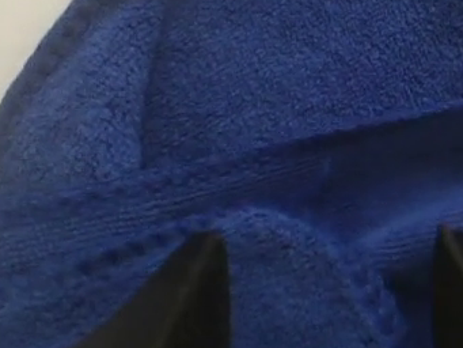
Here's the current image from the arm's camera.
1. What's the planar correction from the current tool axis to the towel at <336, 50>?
You'd move 0.2 centimetres right and 2.5 centimetres up.
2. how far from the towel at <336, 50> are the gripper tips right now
The gap is 6.5 centimetres.
